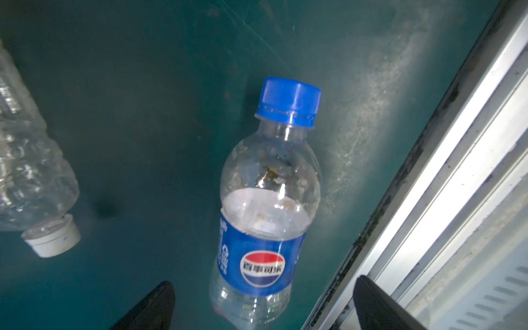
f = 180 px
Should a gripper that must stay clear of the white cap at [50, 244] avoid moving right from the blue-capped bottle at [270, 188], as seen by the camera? No
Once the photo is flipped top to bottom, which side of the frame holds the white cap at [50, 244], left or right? Left
